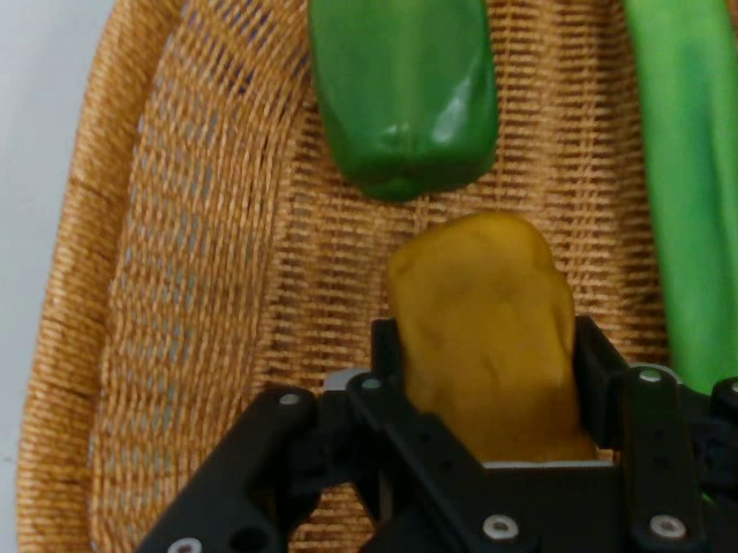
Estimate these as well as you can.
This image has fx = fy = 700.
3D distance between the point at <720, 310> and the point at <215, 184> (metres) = 0.174
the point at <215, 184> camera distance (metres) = 0.257
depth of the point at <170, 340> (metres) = 0.243
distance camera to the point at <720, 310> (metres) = 0.214
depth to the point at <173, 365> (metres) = 0.242
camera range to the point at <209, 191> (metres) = 0.256
